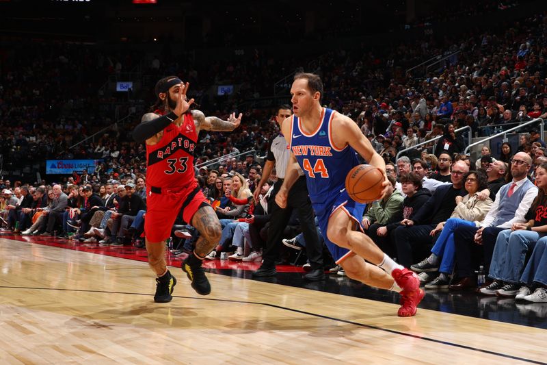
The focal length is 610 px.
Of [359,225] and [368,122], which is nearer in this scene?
[359,225]

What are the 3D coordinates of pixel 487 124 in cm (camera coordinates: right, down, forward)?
(426, -114, 1217)

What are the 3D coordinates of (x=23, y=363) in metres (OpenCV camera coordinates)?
(-1.25, 0.90, 3.07)

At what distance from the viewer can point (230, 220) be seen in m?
9.77

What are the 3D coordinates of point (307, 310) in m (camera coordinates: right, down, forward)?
(0.27, 1.00, 4.80)

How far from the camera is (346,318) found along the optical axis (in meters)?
4.45

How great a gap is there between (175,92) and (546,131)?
25.9 ft

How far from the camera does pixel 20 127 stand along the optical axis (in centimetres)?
2802

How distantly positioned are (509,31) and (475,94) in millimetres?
5228

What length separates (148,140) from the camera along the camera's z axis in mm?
4938

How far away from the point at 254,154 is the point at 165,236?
11.9 meters

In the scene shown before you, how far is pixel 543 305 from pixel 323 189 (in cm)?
224

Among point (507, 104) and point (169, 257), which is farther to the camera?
point (507, 104)

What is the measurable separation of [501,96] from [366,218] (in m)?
8.30

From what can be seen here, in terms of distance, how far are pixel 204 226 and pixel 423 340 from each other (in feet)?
6.46

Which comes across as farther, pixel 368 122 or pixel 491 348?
pixel 368 122

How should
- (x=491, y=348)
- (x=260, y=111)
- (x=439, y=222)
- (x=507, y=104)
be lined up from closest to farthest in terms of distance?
(x=491, y=348) < (x=439, y=222) < (x=507, y=104) < (x=260, y=111)

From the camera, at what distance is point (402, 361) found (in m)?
3.13

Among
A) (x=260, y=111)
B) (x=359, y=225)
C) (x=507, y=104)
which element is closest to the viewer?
(x=359, y=225)

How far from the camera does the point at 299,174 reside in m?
4.99

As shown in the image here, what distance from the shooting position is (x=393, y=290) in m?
4.60

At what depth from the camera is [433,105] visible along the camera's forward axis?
15844 mm

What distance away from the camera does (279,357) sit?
10.7 feet
